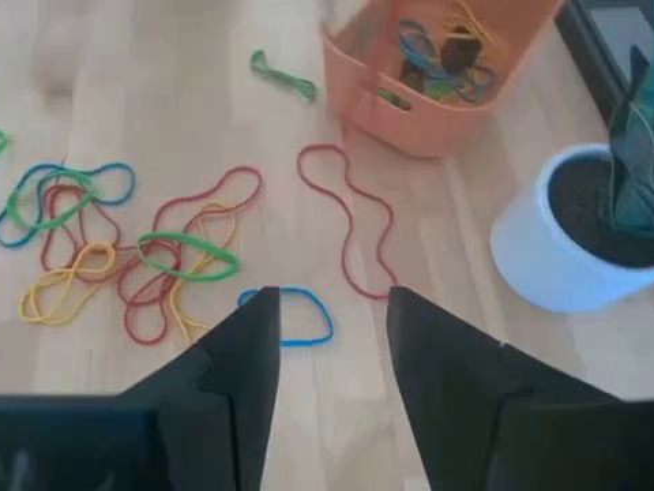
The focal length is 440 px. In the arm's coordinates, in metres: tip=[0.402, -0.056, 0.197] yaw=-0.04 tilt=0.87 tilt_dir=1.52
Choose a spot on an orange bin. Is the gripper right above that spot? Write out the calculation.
Orange bin: at (428, 128)
Where the gripper would land: (298, 425)
Gap right in the image ≈ 0.096 m
Gap up in the image ≈ 0.200 m
Image right, in the arm's axes = (cos(yaw), sin(yaw)) = (cos(-0.04), sin(-0.04)) = (0.999, -0.040)
Image up, in the arm's axes = (-sin(yaw), cos(yaw)) = (0.040, 0.999)
Move = gap right * image right + gap up * image up = 0.096 * (0.999, -0.040) + 0.200 * (0.040, 0.999) = (0.104, 0.196) m
Target = tip + move = (0.402, -0.056) + (0.104, 0.196) = (0.506, 0.140) m
Distance to move = sqrt(0.104^2 + 0.196^2) = 0.222 m
Lined up (within 0.02 m)? 0.222 >= 0.02, so no
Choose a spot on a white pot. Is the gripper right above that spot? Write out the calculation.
White pot: at (570, 281)
Where the gripper would land: (298, 425)
Gap right in the image ≈ 0.175 m
Gap up in the image ≈ 0.082 m
Image right, in the arm's axes = (cos(yaw), sin(yaw)) = (cos(-0.04), sin(-0.04)) = (0.999, -0.040)
Image up, in the arm's axes = (-sin(yaw), cos(yaw)) = (0.040, 0.999)
Move = gap right * image right + gap up * image up = 0.175 * (0.999, -0.040) + 0.082 * (0.040, 0.999) = (0.178, 0.075) m
Target = tip + move = (0.402, -0.056) + (0.178, 0.075) = (0.580, 0.019) m
Distance to move = sqrt(0.178^2 + 0.075^2) = 0.193 m
Lined up (within 0.02 m)? 0.193 >= 0.02, so no
